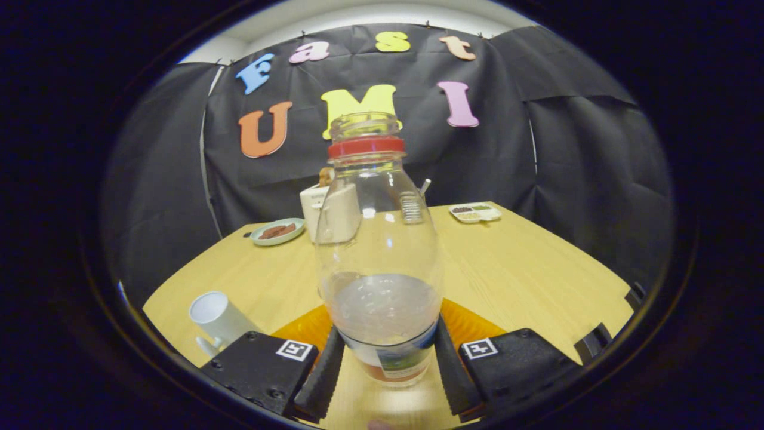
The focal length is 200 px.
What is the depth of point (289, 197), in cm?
80.0
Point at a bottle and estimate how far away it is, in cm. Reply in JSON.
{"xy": [378, 245], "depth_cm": 8.1}
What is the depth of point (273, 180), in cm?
78.1
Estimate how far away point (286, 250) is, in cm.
46.5
